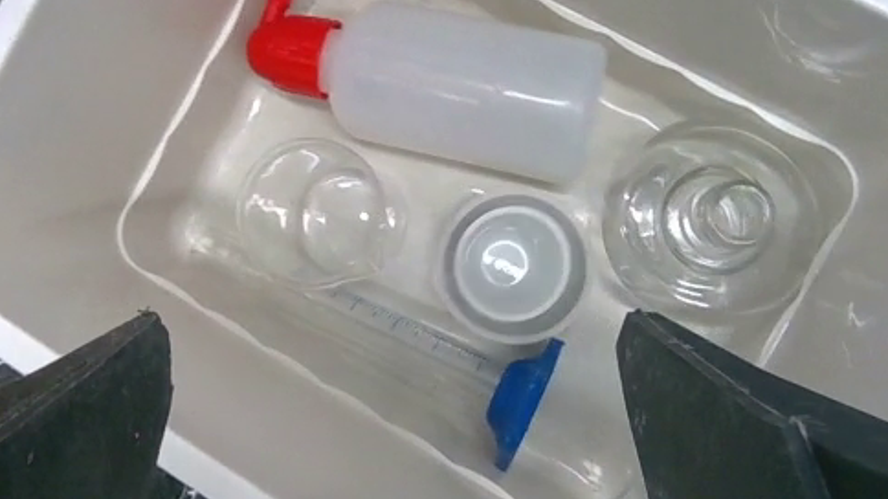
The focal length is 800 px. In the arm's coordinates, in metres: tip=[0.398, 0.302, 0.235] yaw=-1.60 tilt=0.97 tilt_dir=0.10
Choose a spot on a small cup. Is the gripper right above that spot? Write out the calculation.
Small cup: at (512, 261)
Going straight down, the gripper lands at: (468, 304)
Offset right in the picture ≈ 0.019 m
Offset up in the picture ≈ 0.019 m
Picture right, in the arm's axes = (cos(yaw), sin(yaw)) = (cos(-1.60), sin(-1.60)) = (-0.029, -1.000)
Picture up, in the arm's axes = (-sin(yaw), cos(yaw)) = (1.000, -0.029)
Move = offset right × picture right + offset up × picture up = 0.019 × (-0.029, -1.000) + 0.019 × (1.000, -0.029) = (0.018, -0.020) m
Target = tip + move = (0.398, 0.302) + (0.018, -0.020) = (0.416, 0.282) m
Length of the move = √(0.018² + (-0.020)²) = 0.027 m
Lined up (within 0.02 m)? 0.027 ≥ 0.02, so no
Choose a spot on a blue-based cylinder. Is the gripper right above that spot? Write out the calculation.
Blue-based cylinder: at (523, 402)
Going straight down, the gripper lands at: (468, 304)
Offset right in the picture ≈ 0.024 m
Offset up in the picture ≈ -0.038 m
Picture right, in the arm's axes = (cos(yaw), sin(yaw)) = (cos(-1.60), sin(-1.60)) = (-0.029, -1.000)
Picture up, in the arm's axes = (-sin(yaw), cos(yaw)) = (1.000, -0.029)
Move = offset right × picture right + offset up × picture up = 0.024 × (-0.029, -1.000) + (-0.038) × (1.000, -0.029) = (-0.039, -0.023) m
Target = tip + move = (0.398, 0.302) + (-0.039, -0.023) = (0.359, 0.279) m
Length of the move = √((-0.039)² + (-0.023)²) = 0.045 m
Lined up (within 0.02 m)? 0.045 ≥ 0.02, so no
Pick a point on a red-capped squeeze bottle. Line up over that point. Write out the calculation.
Red-capped squeeze bottle: at (463, 94)
Going straight down, the gripper lands at: (468, 304)
Offset right in the picture ≈ 0.003 m
Offset up in the picture ≈ 0.082 m
Picture right, in the arm's axes = (cos(yaw), sin(yaw)) = (cos(-1.60), sin(-1.60)) = (-0.029, -1.000)
Picture up, in the arm's axes = (-sin(yaw), cos(yaw)) = (1.000, -0.029)
Move = offset right × picture right + offset up × picture up = 0.003 × (-0.029, -1.000) + 0.082 × (1.000, -0.029) = (0.082, -0.005) m
Target = tip + move = (0.398, 0.302) + (0.082, -0.005) = (0.480, 0.297) m
Length of the move = √(0.082² + (-0.005)²) = 0.082 m
Lined up to begin with (within 0.02 m)? 0.082 ≥ 0.02, so no
